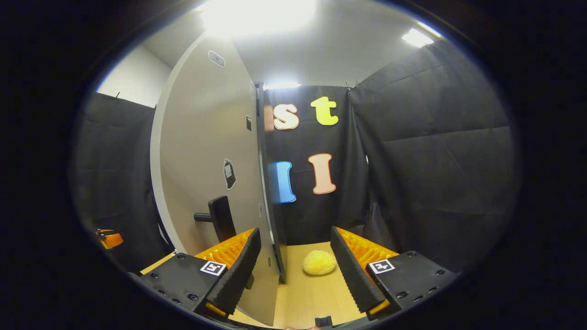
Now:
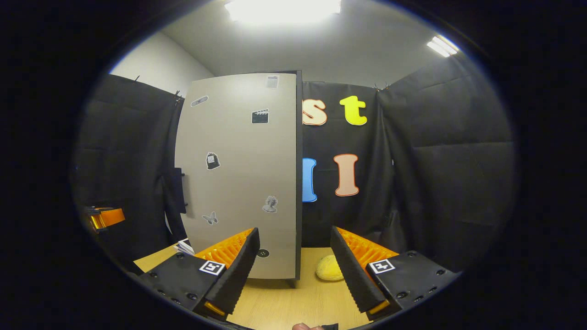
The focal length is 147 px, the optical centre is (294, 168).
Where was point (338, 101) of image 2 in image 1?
[309, 103]
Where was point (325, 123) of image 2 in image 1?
[298, 126]
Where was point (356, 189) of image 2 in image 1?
[333, 187]
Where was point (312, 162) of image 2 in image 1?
[288, 164]
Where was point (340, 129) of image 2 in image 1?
[312, 130]
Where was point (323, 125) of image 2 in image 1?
[295, 128]
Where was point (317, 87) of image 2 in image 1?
[288, 92]
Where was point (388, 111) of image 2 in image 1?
[358, 108]
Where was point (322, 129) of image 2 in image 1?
[295, 132]
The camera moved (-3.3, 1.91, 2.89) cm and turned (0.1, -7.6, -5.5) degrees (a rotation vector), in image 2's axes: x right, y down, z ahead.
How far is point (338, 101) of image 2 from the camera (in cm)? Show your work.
Match in image 1: (309, 103)
Lens distortion: too large to triangulate
Estimated depth ≈ 100.2 cm
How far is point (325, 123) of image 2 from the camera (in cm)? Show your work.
Match in image 1: (298, 126)
Lens distortion: too large to triangulate
Estimated depth ≈ 99.1 cm
